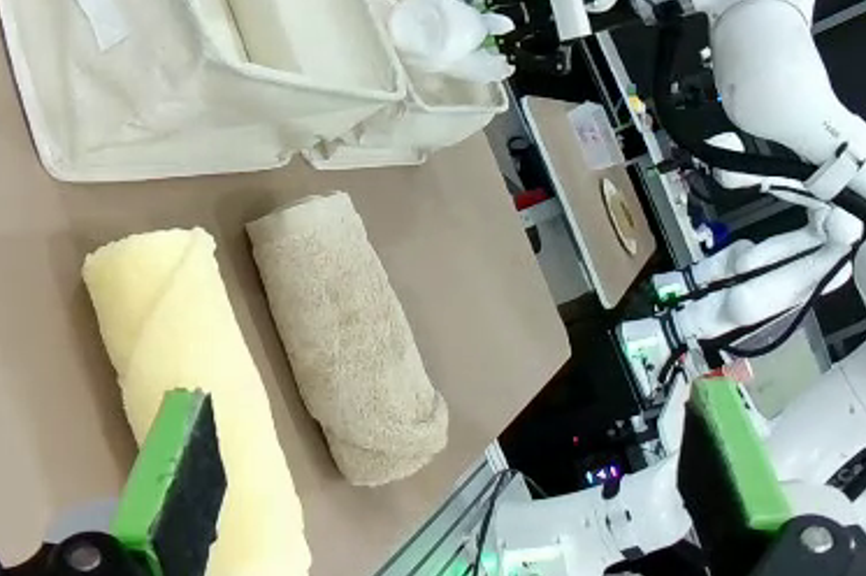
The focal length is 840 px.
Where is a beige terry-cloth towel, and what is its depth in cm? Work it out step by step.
Position in the image: (367, 391)
Edges: (286, 207), (407, 475)
Span in the image = sqrt((407 - 286)^2 + (475 - 207)^2) = 294 px
Actual span: about 20.6 cm
Depth = focal length * actual span / span in the image = 840 * 20.6 / 294 = 58.9 cm
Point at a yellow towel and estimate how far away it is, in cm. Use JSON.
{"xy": [168, 321], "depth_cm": 41.7}
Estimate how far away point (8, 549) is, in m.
0.33
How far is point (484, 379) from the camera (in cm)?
90.3
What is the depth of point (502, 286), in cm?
107.9
